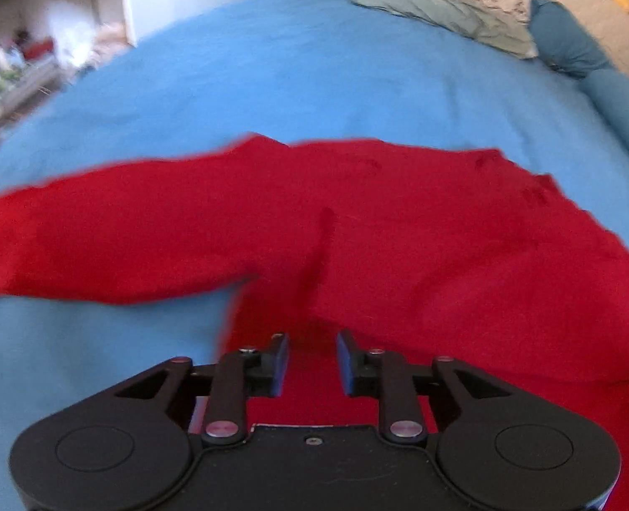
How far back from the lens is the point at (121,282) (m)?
0.173 m
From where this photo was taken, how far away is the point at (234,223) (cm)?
20.5 cm
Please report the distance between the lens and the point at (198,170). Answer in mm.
234 mm
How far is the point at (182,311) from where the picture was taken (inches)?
6.7 in
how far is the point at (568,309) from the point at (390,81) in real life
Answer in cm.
35.4 cm
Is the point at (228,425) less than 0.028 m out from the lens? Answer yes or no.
no
